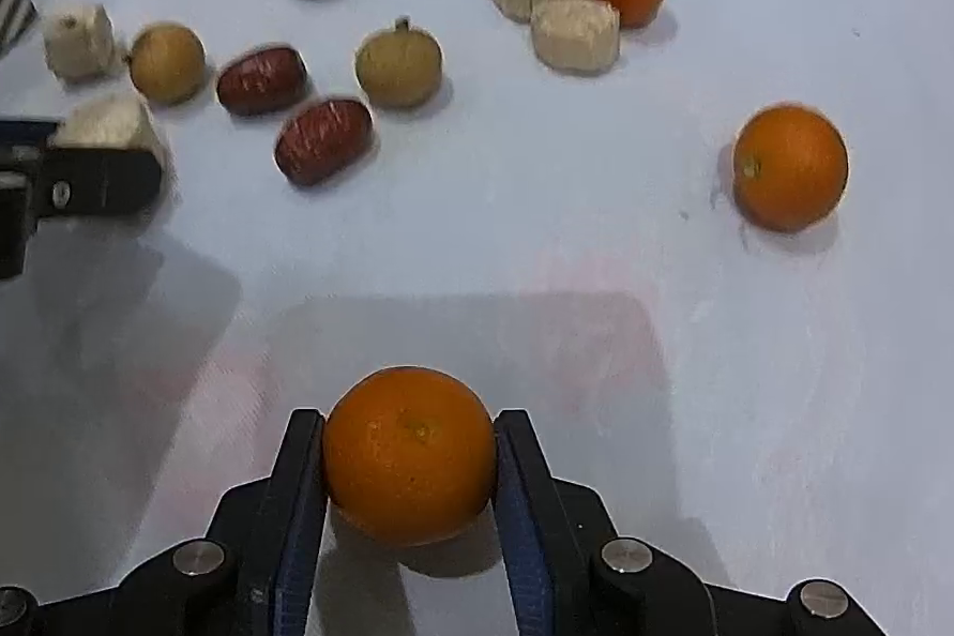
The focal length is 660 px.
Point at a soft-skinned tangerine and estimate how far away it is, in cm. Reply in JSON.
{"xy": [409, 452], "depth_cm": 10.6}
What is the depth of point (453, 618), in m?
0.121
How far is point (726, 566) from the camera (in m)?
0.118
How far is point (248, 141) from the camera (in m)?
0.193
